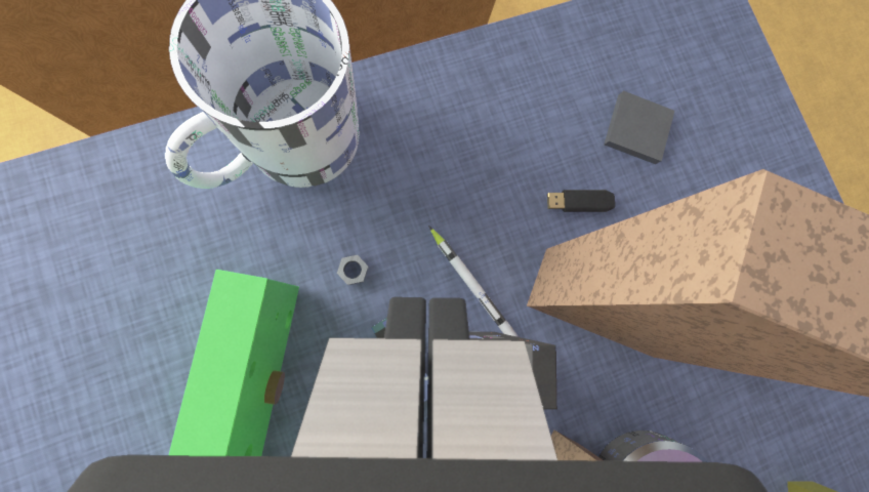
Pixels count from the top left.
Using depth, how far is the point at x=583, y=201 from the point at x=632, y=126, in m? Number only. 0.077
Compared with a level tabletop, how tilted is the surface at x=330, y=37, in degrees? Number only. 90
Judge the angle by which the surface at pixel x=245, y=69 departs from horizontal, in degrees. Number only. 89
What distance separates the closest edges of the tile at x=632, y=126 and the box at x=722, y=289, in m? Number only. 0.099
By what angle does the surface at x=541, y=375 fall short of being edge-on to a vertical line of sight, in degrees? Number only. 90
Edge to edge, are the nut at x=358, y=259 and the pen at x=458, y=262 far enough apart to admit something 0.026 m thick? Yes.
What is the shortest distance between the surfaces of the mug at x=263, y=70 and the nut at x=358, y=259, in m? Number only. 0.059
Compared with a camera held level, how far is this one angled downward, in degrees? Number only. 80
